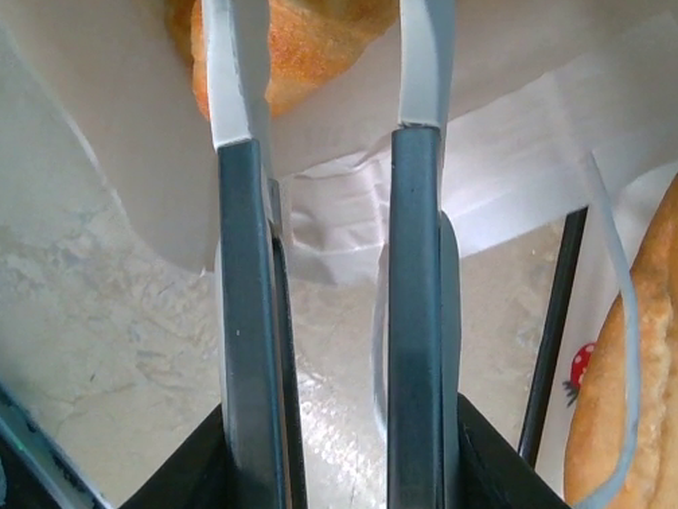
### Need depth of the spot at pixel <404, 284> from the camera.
7.8 centimeters

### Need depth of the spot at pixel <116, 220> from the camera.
37.4 centimeters

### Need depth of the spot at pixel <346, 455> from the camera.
30.3 centimeters

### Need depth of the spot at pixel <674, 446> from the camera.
19.9 centimeters

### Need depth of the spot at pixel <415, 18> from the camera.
8.7 centimeters

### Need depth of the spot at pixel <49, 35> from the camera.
14.5 centimeters

